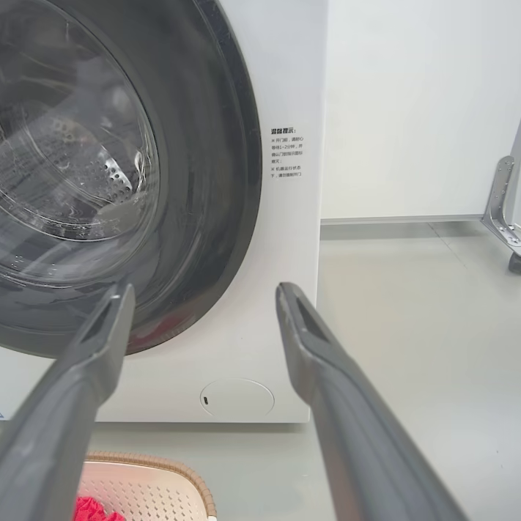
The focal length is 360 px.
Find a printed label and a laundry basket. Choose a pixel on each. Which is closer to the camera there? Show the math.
Printed label: at (286, 142), depth ≈ 34.8 cm
Laundry basket: at (146, 486), depth ≈ 45.7 cm
Compare the depths: 34.8 < 45.7
Closer: printed label
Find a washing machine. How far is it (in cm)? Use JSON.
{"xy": [42, 146], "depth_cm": 41.7}
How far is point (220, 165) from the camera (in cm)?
34.2
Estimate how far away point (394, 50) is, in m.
0.805
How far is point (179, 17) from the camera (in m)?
0.280
